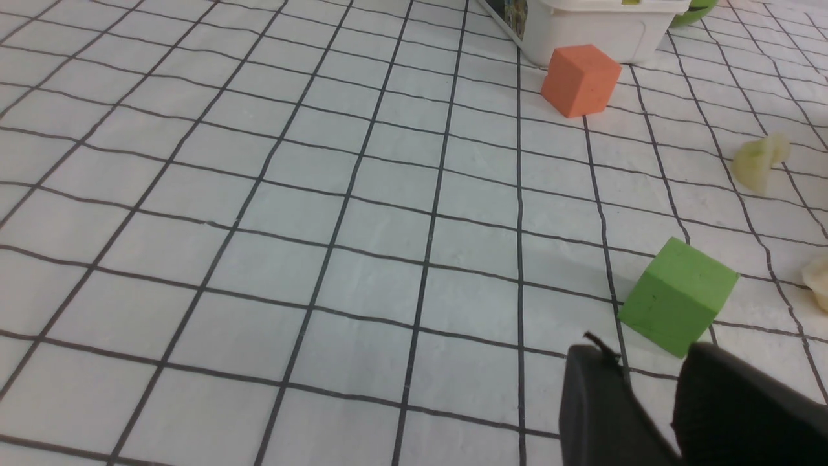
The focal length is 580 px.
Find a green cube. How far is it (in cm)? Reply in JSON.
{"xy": [676, 294], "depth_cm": 25.4}
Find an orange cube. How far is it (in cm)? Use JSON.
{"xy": [579, 79], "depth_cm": 39.7}
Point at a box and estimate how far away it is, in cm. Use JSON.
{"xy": [596, 26], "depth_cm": 44.0}
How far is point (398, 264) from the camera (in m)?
0.287
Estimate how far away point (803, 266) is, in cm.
33.9
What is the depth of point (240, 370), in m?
0.232
